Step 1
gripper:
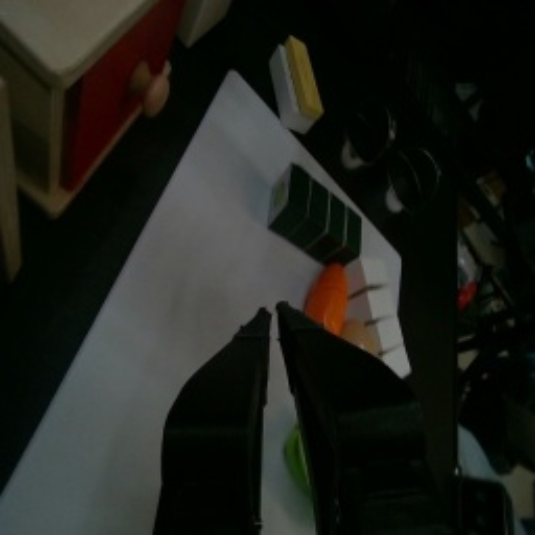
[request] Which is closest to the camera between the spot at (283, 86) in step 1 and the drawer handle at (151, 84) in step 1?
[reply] drawer handle at (151, 84) in step 1
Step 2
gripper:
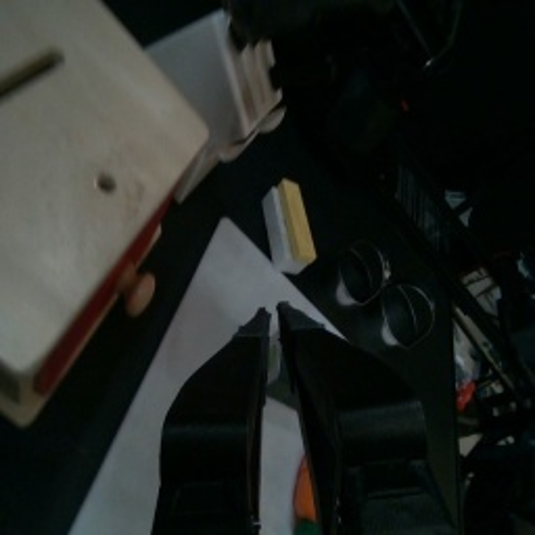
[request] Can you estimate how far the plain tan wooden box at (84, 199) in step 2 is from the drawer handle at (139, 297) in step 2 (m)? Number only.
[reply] 0.065
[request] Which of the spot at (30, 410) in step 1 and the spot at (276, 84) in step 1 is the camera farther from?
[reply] spot at (276, 84) in step 1
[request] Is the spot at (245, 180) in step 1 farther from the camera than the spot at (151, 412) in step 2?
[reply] Yes.
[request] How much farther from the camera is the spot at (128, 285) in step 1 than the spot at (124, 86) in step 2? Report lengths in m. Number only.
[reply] 0.049
